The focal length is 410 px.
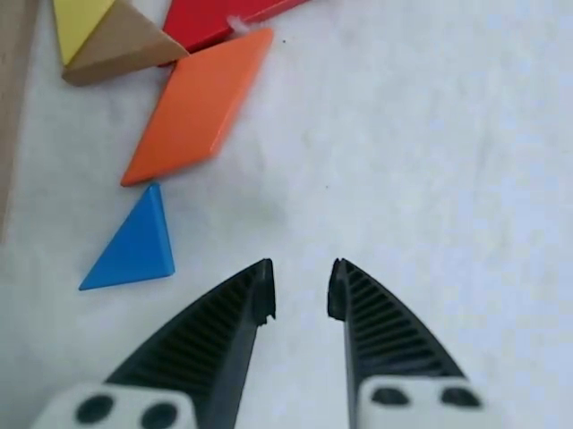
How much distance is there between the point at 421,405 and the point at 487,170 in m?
0.116

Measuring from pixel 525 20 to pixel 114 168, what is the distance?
16.7 centimetres

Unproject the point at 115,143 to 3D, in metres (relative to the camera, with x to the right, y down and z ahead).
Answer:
(-0.062, -0.025, 0.153)

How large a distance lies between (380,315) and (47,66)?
0.142 m

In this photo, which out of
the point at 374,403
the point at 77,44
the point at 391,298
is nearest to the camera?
the point at 374,403

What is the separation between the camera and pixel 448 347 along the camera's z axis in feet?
0.555

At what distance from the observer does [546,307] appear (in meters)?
0.169

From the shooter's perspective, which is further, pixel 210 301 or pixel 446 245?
pixel 446 245

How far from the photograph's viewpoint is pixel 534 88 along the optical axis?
0.522 feet

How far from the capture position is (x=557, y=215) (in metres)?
0.165

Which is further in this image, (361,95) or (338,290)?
(361,95)

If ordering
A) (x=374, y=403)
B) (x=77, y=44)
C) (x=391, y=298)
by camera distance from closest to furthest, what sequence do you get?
(x=374, y=403) → (x=391, y=298) → (x=77, y=44)

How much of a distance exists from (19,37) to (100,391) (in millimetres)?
134

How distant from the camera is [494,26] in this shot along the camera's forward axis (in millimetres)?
156

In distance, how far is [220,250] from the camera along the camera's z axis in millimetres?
160

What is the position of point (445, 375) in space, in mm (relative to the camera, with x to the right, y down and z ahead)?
(33, 34, 83)

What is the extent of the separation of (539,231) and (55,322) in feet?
0.645

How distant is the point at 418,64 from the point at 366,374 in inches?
4.70

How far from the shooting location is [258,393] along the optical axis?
0.549 feet

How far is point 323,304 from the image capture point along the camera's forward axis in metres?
0.164

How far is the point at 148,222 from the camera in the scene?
6.00 inches

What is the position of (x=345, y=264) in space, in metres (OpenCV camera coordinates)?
(0.020, 0.017, 0.125)

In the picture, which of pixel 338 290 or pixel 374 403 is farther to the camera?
pixel 338 290
